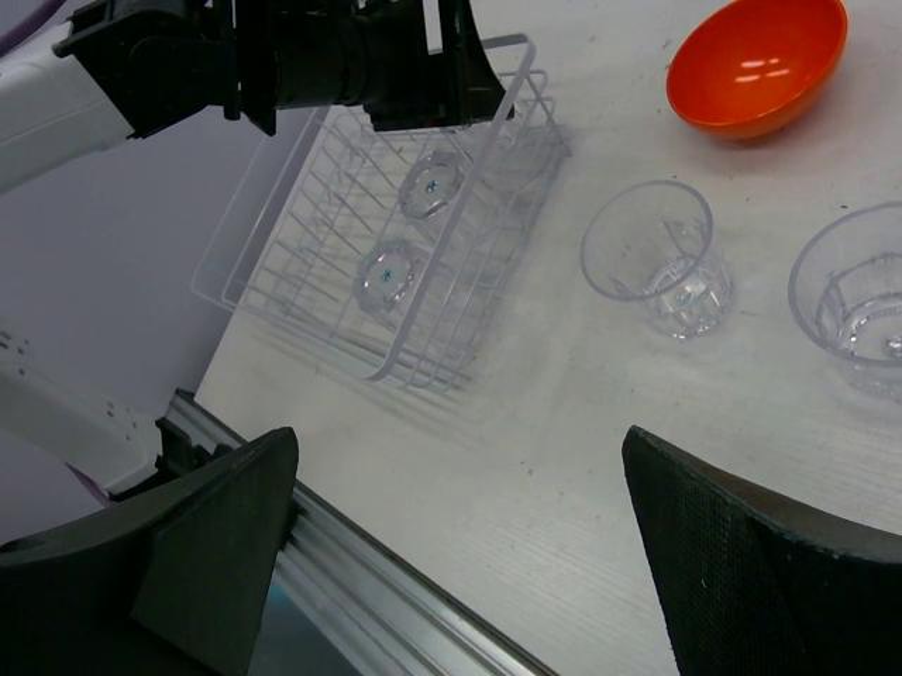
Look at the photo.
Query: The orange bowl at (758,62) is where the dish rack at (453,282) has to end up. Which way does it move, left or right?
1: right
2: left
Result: 1
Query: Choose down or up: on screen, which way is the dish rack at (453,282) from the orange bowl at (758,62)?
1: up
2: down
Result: 2
